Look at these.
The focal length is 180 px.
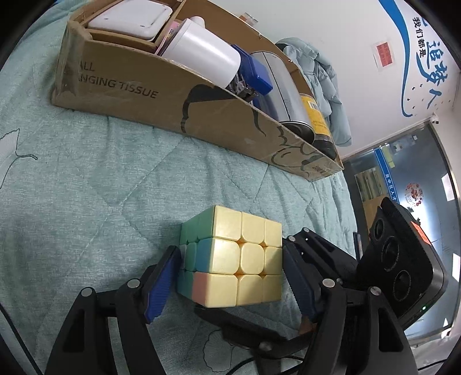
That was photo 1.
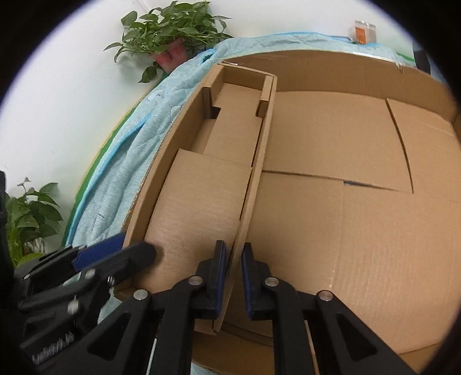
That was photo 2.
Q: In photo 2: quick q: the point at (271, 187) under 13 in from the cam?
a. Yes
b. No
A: a
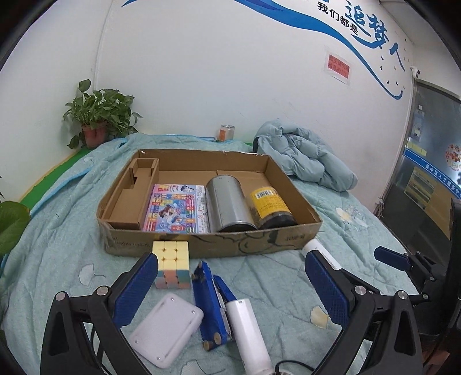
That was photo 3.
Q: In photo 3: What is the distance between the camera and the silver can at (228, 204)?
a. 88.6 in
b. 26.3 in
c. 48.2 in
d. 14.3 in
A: d
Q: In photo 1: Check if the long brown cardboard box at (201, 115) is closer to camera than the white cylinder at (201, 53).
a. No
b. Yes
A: a
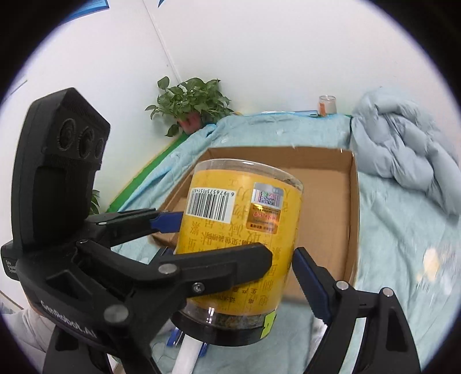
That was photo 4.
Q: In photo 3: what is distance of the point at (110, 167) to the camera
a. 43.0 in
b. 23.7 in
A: b
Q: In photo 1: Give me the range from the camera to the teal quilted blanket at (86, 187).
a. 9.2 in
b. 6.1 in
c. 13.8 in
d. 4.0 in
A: d
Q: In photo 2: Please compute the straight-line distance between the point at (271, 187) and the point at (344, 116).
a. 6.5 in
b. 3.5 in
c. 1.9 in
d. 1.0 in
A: a
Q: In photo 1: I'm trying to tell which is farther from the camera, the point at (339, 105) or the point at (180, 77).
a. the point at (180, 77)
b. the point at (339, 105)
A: b
